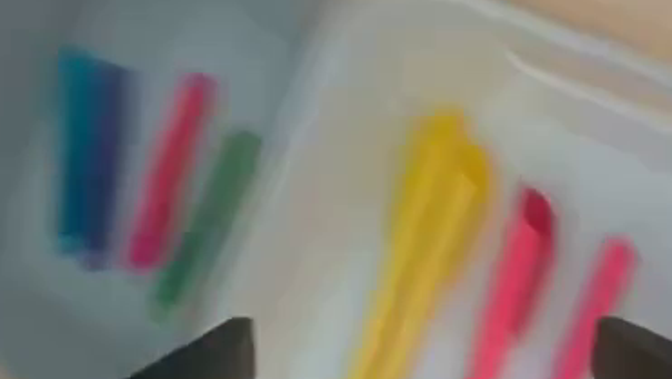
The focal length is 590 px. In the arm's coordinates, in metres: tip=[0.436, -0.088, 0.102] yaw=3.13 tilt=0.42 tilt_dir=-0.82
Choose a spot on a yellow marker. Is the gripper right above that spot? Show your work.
Yellow marker: at (455, 213)
Going straight down, the gripper lands at: (492, 278)
Offset right in the image ≈ -0.013 m
Offset up in the image ≈ 0.025 m
Image right, in the arm's axes = (cos(yaw), sin(yaw)) = (cos(3.13), sin(3.13)) = (-1.000, 0.012)
Image up, in the arm's axes = (-sin(yaw), cos(yaw)) = (-0.012, -1.000)
Move = offset right × image right + offset up × image up = -0.013 × (-1.000, 0.012) + 0.025 × (-0.012, -1.000) = (0.013, -0.025) m
Goal = tip + move = (0.436, -0.088) + (0.013, -0.025) = (0.449, -0.113) m
Length of the move = √(0.013² + (-0.025)²) = 0.028 m
Lined up (within 0.02 m)? 0.028 ≥ 0.02, so no
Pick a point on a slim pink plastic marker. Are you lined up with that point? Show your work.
Slim pink plastic marker: at (524, 263)
Going straight down, the gripper lands at: (492, 278)
Offset right in the image ≈ 0.012 m
Offset up in the image ≈ 0.006 m
Image right, in the arm's axes = (cos(yaw), sin(yaw)) = (cos(3.13), sin(3.13)) = (-1.000, 0.012)
Image up, in the arm's axes = (-sin(yaw), cos(yaw)) = (-0.012, -1.000)
Move = offset right × image right + offset up × image up = 0.012 × (-1.000, 0.012) + 0.006 × (-0.012, -1.000) = (-0.012, -0.006) m
Goal = tip + move = (0.436, -0.088) + (-0.012, -0.006) = (0.424, -0.094) m
Length of the move = √((-0.012)² + (-0.006)²) = 0.013 m
Lined up (within 0.02 m)? 0.013 < 0.02, so yes
